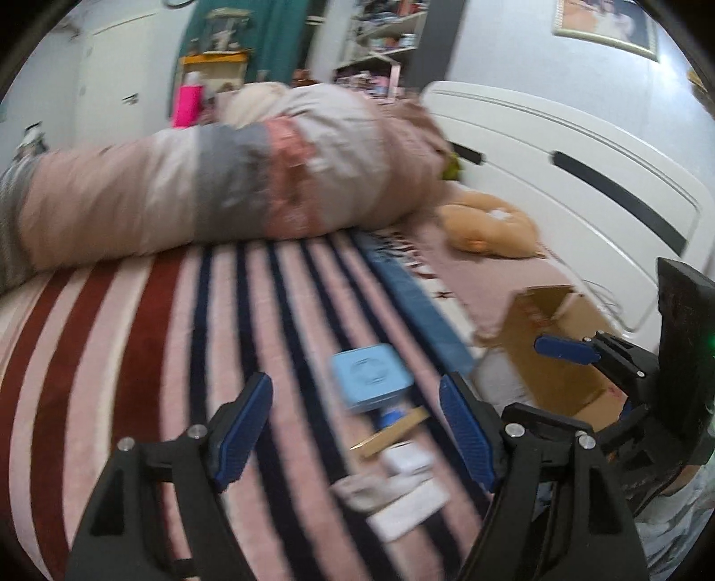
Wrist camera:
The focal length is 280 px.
Which is the closer of the two, the point at x=152, y=365 or the point at x=434, y=274?
a. the point at x=152, y=365
b. the point at x=434, y=274
a
Which is the more faraway one, the point at x=302, y=336 or the point at x=507, y=279?
a. the point at x=302, y=336
b. the point at x=507, y=279
b
Depth of the point at x=448, y=303 from the viewer?
a. 221.0 centimetres
b. 25.9 centimetres
c. 108.2 centimetres
d. 53.0 centimetres
d
What is the true 3D distance from the point at x=152, y=365 to the point at x=525, y=389?
a. 46.9 centimetres
b. 28.6 centimetres
a
Guess how far the point at x=525, y=389 is from the lens.
a. 38.5 centimetres
b. 27.1 centimetres
b
what is distance between the point at x=434, y=274 and the point at x=164, y=498
a. 15.5 centimetres
b. 31.2 centimetres
c. 62.8 centimetres
c
Could you work out the distance between the point at x=507, y=279 and the point at x=448, y=303?
a. 4.6 centimetres
b. 13.3 centimetres
c. 22.8 centimetres
d. 7.8 centimetres
b
